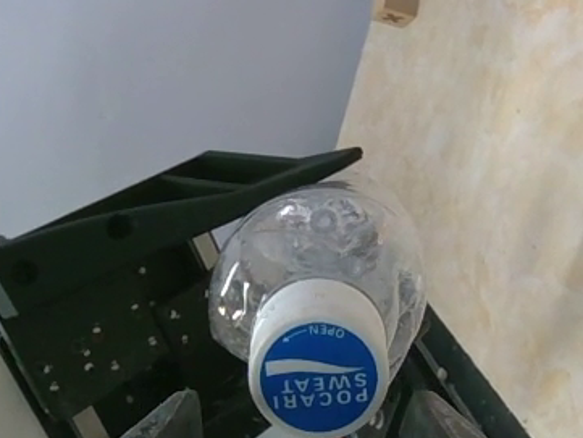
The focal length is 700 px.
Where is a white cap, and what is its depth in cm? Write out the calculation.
Pixel: (317, 345)
Edges: (249, 360), (386, 360)
Apparent size = 386 - 249 = 137 px
Real size ≈ 2.8 cm
Depth = focal length × real size / apparent size = 700 × 2.8 / 137 = 14.3 cm
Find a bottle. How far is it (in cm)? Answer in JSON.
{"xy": [317, 283], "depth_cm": 15.4}
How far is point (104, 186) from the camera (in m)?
0.770
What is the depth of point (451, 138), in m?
0.482
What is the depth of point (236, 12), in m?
0.723
